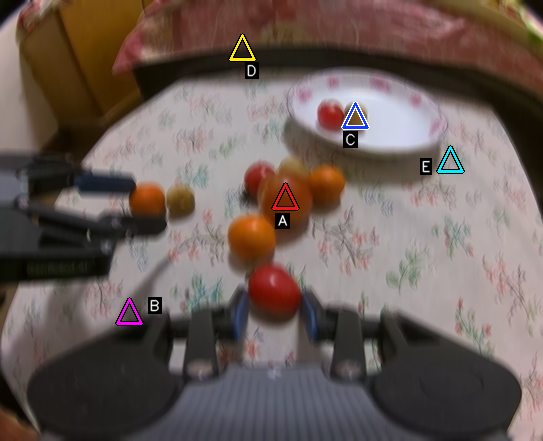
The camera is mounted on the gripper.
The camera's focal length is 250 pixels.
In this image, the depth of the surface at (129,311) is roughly 171 mm.
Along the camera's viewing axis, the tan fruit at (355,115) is 226 mm out.
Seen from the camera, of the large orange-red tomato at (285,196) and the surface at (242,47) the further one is the surface at (242,47).
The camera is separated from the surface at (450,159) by 214 mm.
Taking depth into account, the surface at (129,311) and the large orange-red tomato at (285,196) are 150 mm apart.
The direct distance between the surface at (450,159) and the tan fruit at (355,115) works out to 114 mm.
